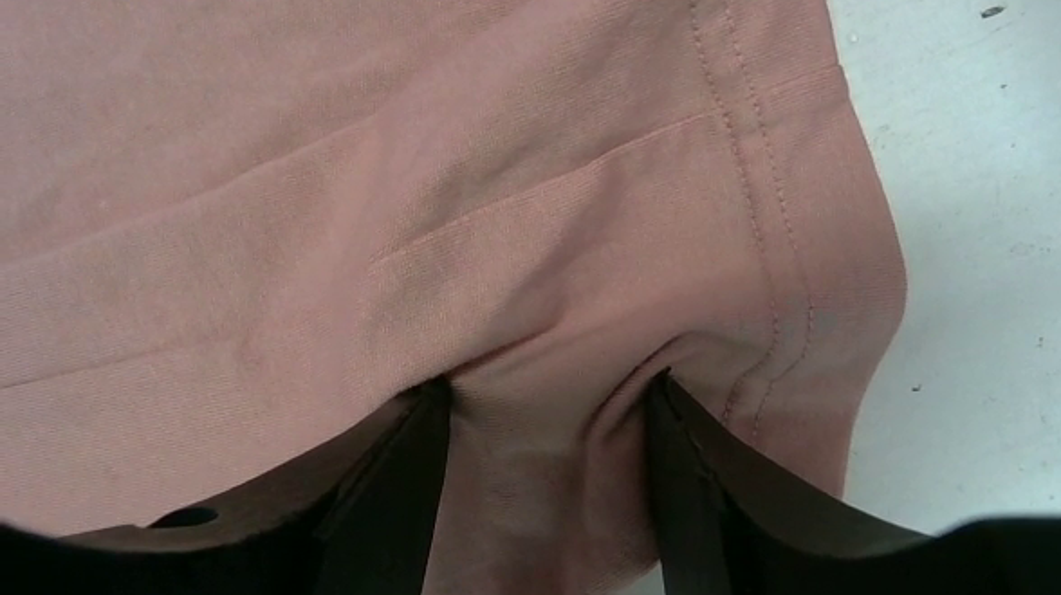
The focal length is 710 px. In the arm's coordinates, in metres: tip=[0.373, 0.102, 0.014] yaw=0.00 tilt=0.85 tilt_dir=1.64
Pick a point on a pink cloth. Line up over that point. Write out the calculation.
Pink cloth: pixel (358, 134)
Going straight down, the gripper lands at: (548, 394)
Offset right in the picture ≈ -0.039 m
Offset up in the picture ≈ 0.054 m
Picture right, in the arm's axes = (cos(yaw), sin(yaw)) = (cos(0.00), sin(0.00)) = (1.000, 0.000)
Picture up, in the arm's axes = (-sin(yaw), cos(yaw)) = (0.000, 1.000)
Move = offset right × picture right + offset up × picture up = -0.039 × (1.000, 0.000) + 0.054 × (0.000, 1.000) = (-0.039, 0.054) m
Goal = tip + move = (0.373, 0.102) + (-0.039, 0.054) = (0.334, 0.156) m
Length of the move = √((-0.039)² + 0.054²) = 0.067 m
Lined up to begin with (within 0.02 m)? 0.067 ≥ 0.02, so no
